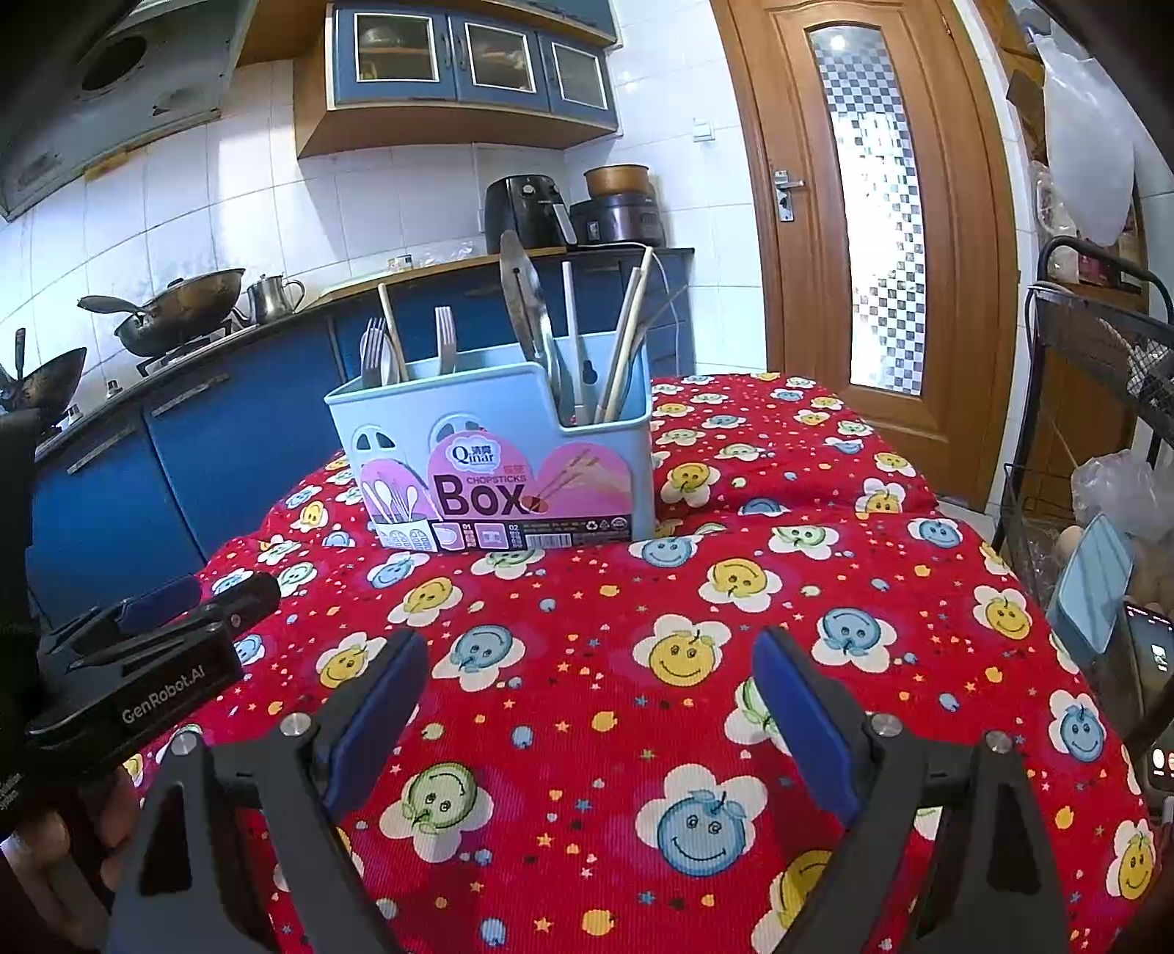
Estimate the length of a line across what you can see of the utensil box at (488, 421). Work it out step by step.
True size ≈ 12.5 cm
Edge pixels: (485, 348), (496, 551)
Size in the image = √((496 - 485)² + (551 - 348)²) = 203 px
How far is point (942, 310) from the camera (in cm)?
93.3
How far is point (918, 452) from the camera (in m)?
1.188
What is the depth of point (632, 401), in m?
0.252
